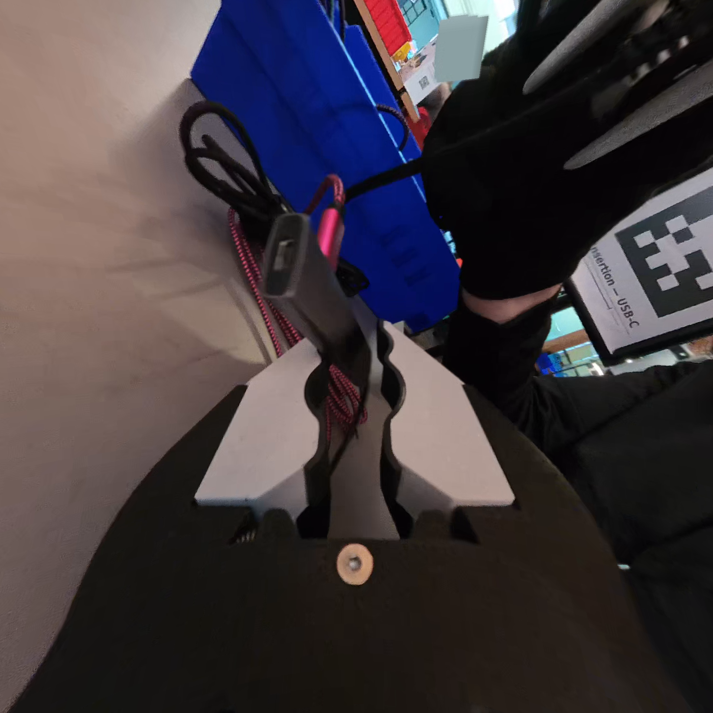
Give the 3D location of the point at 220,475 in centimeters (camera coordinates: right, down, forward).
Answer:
(-3.1, 2.7, 6.7)

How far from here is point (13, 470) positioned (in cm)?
8.6

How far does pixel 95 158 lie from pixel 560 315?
5.719 m

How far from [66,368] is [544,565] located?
148mm

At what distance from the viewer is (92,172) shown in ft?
0.449

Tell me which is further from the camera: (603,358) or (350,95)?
(603,358)

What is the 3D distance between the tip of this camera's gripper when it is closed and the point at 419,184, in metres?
0.347

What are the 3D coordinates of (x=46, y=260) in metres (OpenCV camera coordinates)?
(-0.115, -0.036, 0.111)

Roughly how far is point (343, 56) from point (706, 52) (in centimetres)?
18.4

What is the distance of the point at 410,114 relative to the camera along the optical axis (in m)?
1.398

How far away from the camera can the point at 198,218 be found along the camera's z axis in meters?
0.178

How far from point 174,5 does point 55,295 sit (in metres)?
0.293

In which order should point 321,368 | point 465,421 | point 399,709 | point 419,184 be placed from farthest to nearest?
point 419,184 → point 321,368 → point 465,421 → point 399,709

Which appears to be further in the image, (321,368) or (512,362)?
(512,362)

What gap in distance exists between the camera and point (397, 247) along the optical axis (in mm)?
274

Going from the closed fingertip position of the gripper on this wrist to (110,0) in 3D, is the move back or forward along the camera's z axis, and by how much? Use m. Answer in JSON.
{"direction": "forward", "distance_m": 0.033}

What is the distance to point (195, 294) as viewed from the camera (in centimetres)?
15.8

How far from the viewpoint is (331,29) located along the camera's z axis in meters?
0.184

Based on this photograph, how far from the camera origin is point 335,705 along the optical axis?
3.6 centimetres

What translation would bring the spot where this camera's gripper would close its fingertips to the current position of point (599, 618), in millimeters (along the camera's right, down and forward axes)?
(38, 56, -105)

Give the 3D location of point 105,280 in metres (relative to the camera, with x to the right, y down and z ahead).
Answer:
(-0.105, -0.032, 0.125)

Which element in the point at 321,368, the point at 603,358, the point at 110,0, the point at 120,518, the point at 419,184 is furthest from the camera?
the point at 603,358

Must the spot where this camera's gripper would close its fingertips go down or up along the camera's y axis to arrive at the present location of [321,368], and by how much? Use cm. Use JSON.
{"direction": "down", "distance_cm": 2.0}

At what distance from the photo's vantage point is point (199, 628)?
4.3 cm

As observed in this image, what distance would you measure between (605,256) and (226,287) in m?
0.591

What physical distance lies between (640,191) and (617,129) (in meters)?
0.074

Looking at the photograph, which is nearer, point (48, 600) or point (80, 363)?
point (48, 600)
